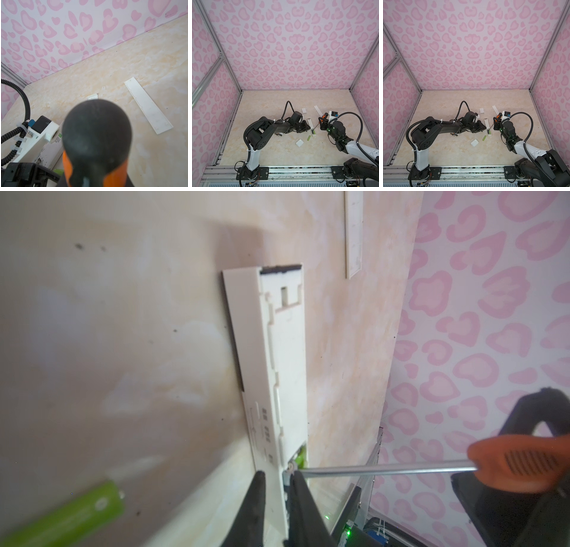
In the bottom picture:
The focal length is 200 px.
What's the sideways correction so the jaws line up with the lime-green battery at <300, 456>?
Right by 1.5cm.
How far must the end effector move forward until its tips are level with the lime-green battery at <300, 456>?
2.4cm.
